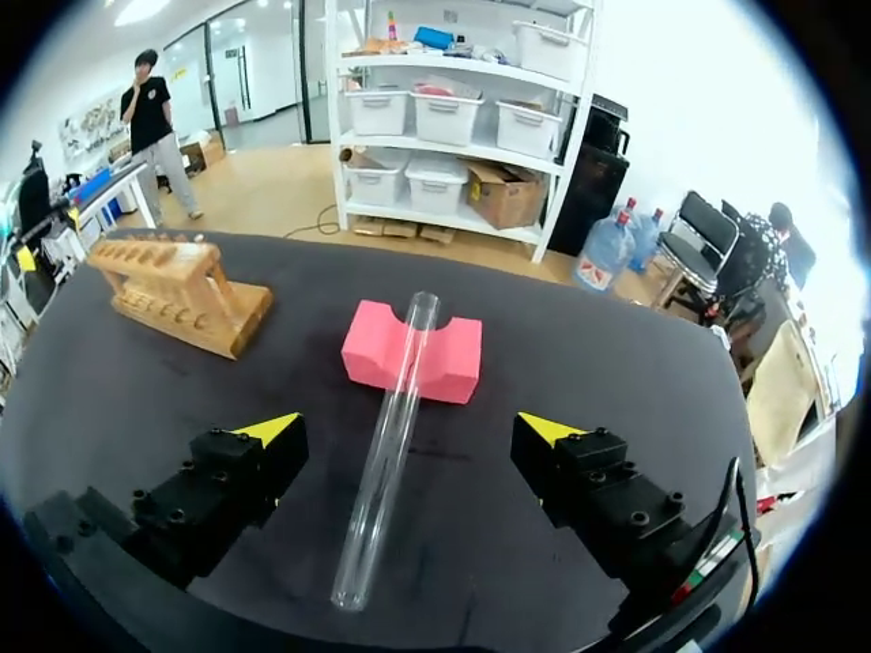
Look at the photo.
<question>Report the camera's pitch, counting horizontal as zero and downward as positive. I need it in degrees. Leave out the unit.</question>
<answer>51</answer>
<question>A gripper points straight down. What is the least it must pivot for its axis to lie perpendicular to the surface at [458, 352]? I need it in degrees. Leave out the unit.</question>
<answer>2</answer>
